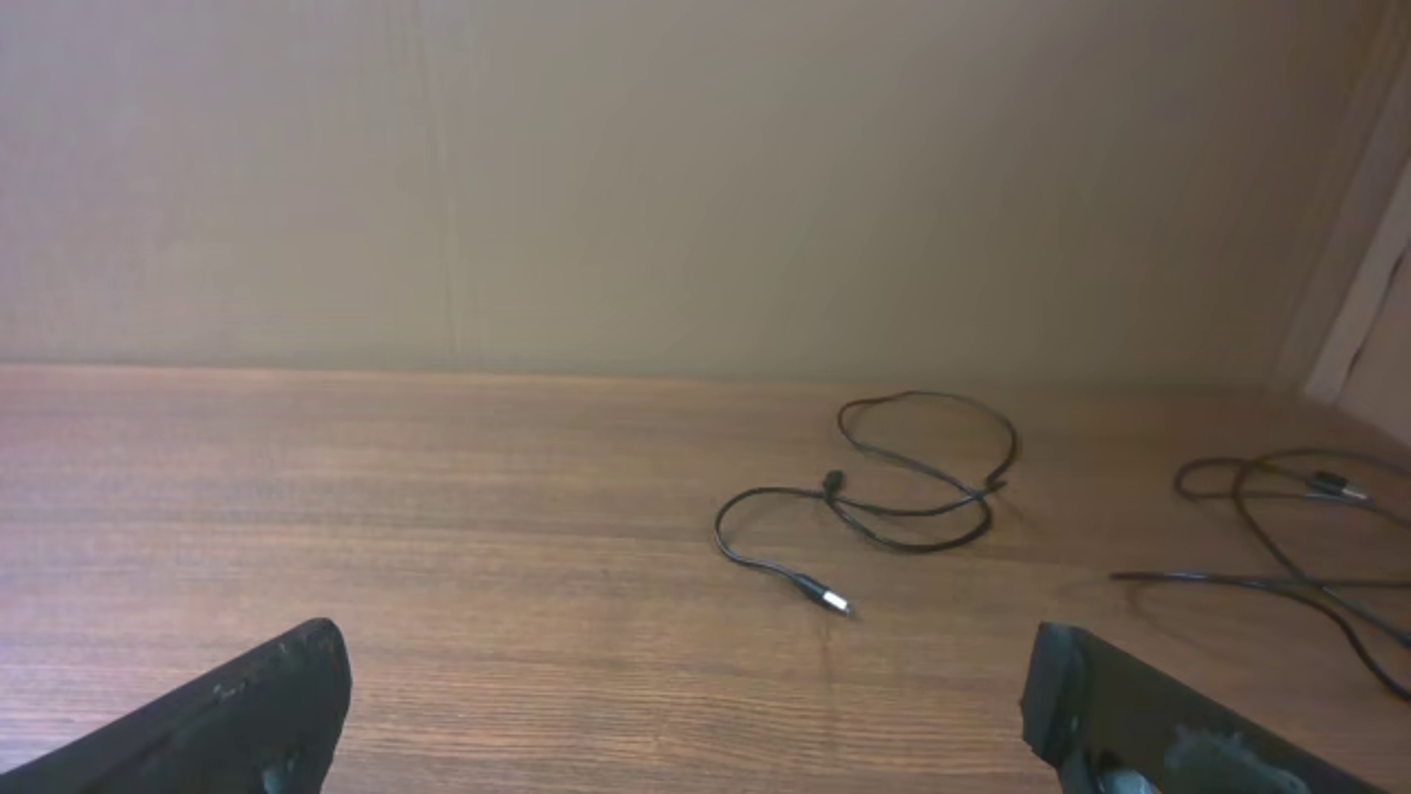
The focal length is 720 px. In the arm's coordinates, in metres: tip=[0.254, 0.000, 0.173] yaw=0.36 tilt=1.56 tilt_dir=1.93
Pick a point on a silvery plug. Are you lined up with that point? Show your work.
Silvery plug: at (827, 596)
Spot straight below the gripper: below the image
Error right in the image ~ 0.071 m
Error up in the image ~ 0.222 m
Image right, in the arm's axes = (cos(yaw), sin(yaw)) = (cos(0.36), sin(0.36)) = (0.936, 0.352)
Image up, in the arm's axes = (-sin(yaw), cos(yaw)) = (-0.352, 0.936)
Move = error right * image right + error up * image up = 0.071 * (0.936, 0.352) + 0.222 * (-0.352, 0.936) = (-0.012, 0.233) m
Goal = tip + move = (0.254, 0.000) + (-0.012, 0.233) = (0.242, 0.233) m
Length of the move = sqrt((-0.012)**2 + 0.233**2) = 0.233 m
Lined up (within 0.02 m)? 0.233 >= 0.02, so no
